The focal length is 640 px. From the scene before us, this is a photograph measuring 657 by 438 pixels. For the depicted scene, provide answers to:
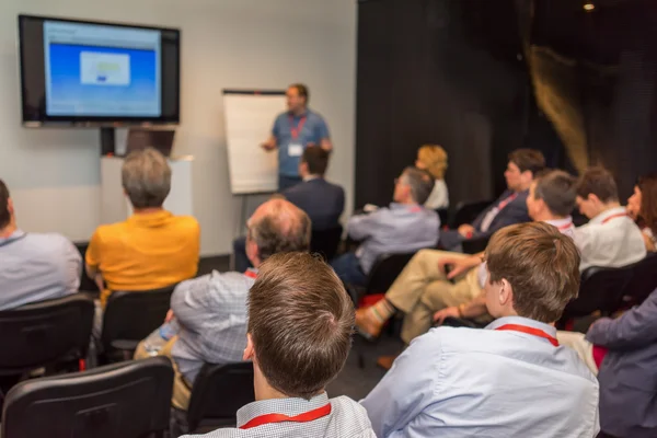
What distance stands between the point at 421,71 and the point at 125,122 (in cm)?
308

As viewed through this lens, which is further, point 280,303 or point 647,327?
point 647,327

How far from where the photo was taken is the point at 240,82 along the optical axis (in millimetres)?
6711

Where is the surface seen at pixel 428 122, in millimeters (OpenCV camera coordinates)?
(1065, -1030, 6754)

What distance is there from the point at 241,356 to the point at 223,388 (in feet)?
0.39

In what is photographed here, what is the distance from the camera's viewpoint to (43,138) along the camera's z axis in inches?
222

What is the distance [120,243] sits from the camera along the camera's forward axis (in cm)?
289

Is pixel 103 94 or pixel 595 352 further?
pixel 103 94

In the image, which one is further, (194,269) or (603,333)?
(194,269)

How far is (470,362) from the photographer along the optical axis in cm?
150

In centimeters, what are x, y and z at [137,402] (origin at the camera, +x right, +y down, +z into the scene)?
(-55, 53, 183)

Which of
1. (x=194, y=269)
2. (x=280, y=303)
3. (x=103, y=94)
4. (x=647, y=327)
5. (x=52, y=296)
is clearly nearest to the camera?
(x=280, y=303)

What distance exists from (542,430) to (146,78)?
16.8 ft

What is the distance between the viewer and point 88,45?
5.39 m

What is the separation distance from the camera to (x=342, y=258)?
4309mm

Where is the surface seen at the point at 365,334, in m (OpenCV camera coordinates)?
(0.24, 0.74, 4.09)

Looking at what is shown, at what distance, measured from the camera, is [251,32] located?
672cm

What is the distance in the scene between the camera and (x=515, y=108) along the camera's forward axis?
19.1 feet

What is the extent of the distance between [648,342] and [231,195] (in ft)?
16.9

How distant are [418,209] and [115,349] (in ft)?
6.76

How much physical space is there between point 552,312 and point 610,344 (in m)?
0.82

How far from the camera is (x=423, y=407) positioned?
1535mm

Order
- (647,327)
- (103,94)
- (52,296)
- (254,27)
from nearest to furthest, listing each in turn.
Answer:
(647,327) < (52,296) < (103,94) < (254,27)
